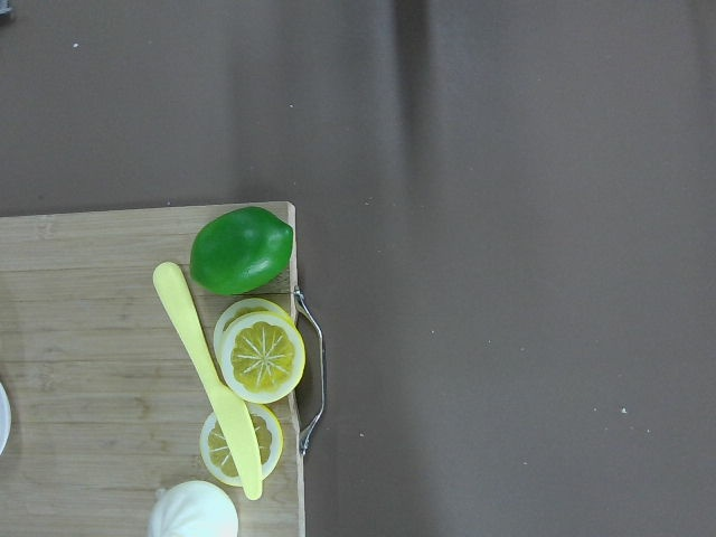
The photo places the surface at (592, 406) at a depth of 34.7 cm.
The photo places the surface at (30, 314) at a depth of 38.2 cm.
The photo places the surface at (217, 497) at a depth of 34.8 cm.
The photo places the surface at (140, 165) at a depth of 39.3 cm.
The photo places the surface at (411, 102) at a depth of 37.0 cm.
